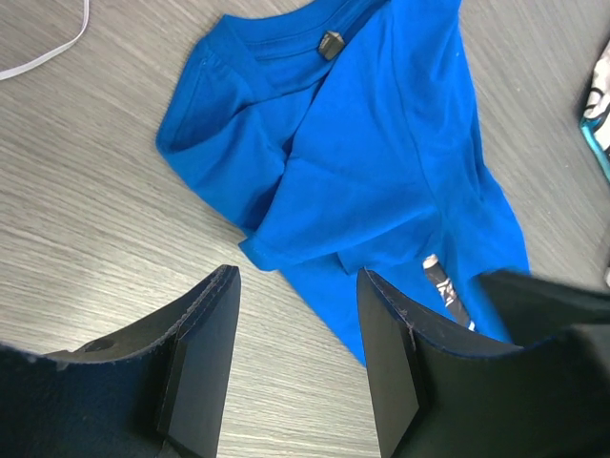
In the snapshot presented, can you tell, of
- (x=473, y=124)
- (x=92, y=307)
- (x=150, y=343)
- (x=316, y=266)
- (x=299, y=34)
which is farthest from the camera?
(x=473, y=124)

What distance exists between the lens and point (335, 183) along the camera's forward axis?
0.868 ft

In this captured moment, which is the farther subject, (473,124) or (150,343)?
(473,124)

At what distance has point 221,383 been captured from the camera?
11.7cm

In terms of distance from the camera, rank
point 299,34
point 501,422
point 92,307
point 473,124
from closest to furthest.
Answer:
point 501,422 < point 92,307 < point 299,34 < point 473,124

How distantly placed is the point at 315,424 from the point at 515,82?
391 mm

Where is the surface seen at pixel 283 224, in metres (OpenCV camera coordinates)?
(-0.014, -0.004, 0.231)

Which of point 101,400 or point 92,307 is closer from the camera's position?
point 101,400

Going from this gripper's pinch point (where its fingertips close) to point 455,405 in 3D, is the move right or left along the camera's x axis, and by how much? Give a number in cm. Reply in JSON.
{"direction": "right", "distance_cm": 2.6}

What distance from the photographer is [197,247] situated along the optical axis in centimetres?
24.2

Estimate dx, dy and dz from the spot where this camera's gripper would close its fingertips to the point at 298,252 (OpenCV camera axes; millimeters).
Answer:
(-1, -5, 90)

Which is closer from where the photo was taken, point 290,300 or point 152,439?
point 152,439

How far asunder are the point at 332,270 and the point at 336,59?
0.497 feet

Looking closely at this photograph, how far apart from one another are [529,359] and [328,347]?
29.2 cm

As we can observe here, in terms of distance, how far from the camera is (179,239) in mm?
236

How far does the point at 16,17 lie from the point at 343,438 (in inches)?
15.23

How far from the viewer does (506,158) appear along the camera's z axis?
1.325 ft

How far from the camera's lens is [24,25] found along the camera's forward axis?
17.7 centimetres

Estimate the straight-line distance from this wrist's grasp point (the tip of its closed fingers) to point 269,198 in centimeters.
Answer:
9.4

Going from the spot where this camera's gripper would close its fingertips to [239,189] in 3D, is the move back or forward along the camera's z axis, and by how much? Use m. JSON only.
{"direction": "forward", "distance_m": 0.072}

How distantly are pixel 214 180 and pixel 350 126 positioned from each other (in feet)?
0.370

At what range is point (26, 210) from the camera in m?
0.191

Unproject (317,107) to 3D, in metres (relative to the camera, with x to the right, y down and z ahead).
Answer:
(0.008, -0.084, 0.254)

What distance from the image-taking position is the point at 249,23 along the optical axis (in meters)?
0.229

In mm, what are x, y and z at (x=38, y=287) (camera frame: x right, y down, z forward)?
(-145, 31, 200)

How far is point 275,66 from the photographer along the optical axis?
0.785ft

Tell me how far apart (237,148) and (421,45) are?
6.68 inches
